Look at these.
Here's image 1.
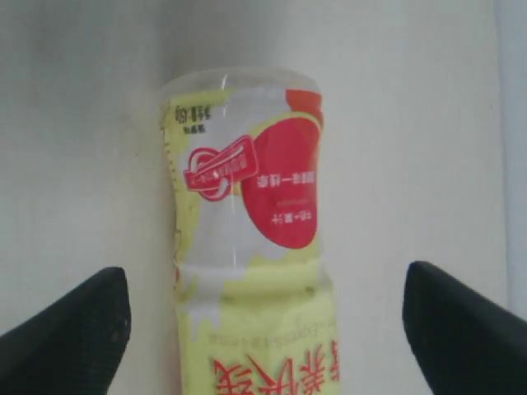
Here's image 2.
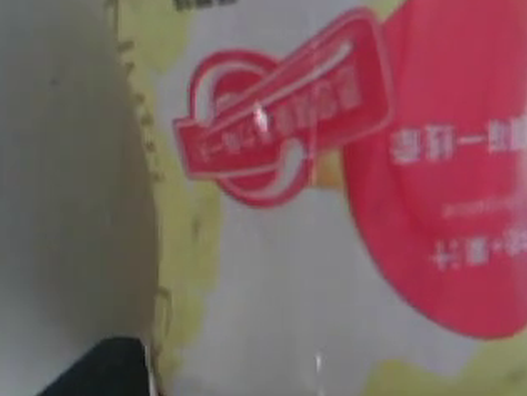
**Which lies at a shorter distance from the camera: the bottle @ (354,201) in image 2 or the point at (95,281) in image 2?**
Pretty sure it's the bottle @ (354,201) in image 2.

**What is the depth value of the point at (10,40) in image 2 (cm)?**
Its depth is about 12.9cm.

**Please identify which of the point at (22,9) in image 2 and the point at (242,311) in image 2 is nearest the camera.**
The point at (242,311) in image 2 is nearer the lens.

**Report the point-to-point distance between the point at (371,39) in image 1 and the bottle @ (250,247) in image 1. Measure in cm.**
I get 18.3cm.

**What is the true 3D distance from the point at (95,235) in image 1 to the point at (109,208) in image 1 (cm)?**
Around 1.2cm.

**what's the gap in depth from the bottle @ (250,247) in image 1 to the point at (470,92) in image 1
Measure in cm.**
The point at (470,92) in image 1 is 18.1cm farther back.

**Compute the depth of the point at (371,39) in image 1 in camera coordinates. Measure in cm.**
26.1cm from the camera.

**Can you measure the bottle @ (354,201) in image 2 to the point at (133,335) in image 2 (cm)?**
It's about 5.8cm.

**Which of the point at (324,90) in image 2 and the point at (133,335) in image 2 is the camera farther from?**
The point at (133,335) in image 2 is farther.

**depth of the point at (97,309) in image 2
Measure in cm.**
13.5cm or so.

